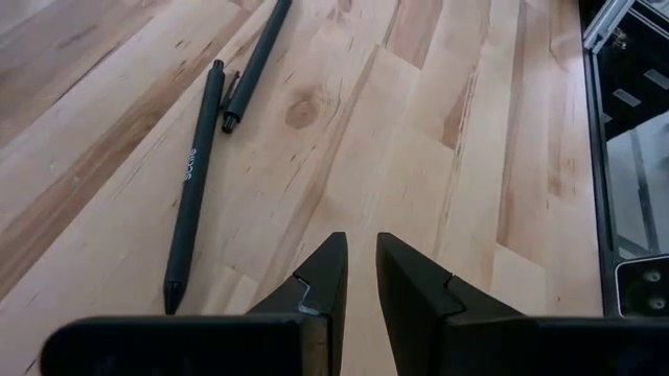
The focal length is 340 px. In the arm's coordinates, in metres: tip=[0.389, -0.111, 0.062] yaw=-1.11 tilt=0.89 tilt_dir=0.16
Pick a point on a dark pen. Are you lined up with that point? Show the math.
Dark pen: at (178, 272)
Spot straight below the gripper: (306, 294)
Error right in the image ≈ -0.062 m
Error up in the image ≈ 0.004 m
Image right, in the arm's axes = (cos(yaw), sin(yaw)) = (cos(-1.11), sin(-1.11)) = (0.445, -0.896)
Image up, in the arm's axes = (-sin(yaw), cos(yaw)) = (0.896, 0.445)
Move = error right * image right + error up * image up = -0.062 * (0.445, -0.896) + 0.004 * (0.896, 0.445) = (-0.024, 0.057) m
New position = tip + move = (0.389, -0.111) + (-0.024, 0.057) = (0.365, -0.054) m
Length of the move = sqrt((-0.024)^2 + 0.057^2) = 0.062 m
Lined up (within 0.02 m)? 0.062 >= 0.02, so no
